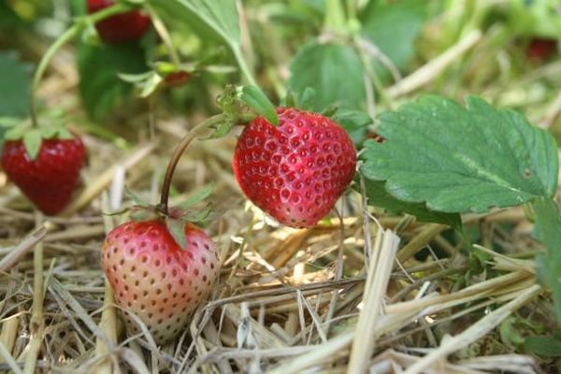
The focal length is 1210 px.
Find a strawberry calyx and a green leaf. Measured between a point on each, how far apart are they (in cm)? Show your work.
Strawberry calyx: pixel (172, 212), depth ~ 33.3 cm
Green leaf: pixel (462, 155), depth ~ 34.5 cm
Difference in the image plane ~ 8.3 cm
Depth difference = 34.5 - 33.3 = 1.2 cm
Distance = sqrt(difference in the image plane**2 + depth difference**2) = sqrt(8.3**2 + 1.2**2) = 8.4 cm
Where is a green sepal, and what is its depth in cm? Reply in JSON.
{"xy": [258, 103], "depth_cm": 33.5}
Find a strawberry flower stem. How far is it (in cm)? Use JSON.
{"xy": [179, 155], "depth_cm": 33.5}
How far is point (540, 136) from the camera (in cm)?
35.4
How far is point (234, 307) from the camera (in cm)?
33.5
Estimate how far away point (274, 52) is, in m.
0.505
